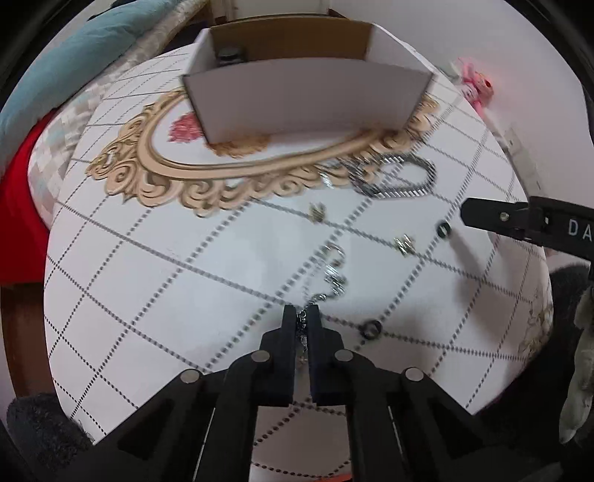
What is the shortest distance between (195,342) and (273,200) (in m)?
0.105

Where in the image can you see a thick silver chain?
(394, 176)

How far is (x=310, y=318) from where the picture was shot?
10.9 cm

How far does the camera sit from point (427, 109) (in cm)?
19.1

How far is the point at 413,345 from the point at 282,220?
12.0 centimetres

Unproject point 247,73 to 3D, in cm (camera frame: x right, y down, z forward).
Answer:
(-3.2, -10.9, 10.5)

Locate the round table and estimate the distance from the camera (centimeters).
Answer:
(148,297), 12.8 centimeters

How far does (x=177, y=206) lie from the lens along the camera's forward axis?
0.481 feet

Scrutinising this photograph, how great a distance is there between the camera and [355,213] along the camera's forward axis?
0.150 meters

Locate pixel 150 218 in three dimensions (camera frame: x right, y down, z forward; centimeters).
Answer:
(-11.1, -2.5, 14.4)

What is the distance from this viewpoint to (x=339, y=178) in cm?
15.7

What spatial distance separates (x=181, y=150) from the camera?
6.34 inches

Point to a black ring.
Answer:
(371, 329)

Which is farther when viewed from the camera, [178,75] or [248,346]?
[178,75]

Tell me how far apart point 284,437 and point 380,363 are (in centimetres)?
7.7

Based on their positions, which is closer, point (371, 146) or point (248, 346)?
point (248, 346)

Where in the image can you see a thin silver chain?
[332,276]

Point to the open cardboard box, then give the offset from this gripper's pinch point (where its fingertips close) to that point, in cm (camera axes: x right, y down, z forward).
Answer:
[308, 96], offset (0.7, -14.3, 0.2)

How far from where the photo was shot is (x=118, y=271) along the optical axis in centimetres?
13.2

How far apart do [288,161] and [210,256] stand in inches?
3.43

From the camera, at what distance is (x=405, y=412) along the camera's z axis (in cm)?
5.2

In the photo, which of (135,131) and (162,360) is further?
(135,131)
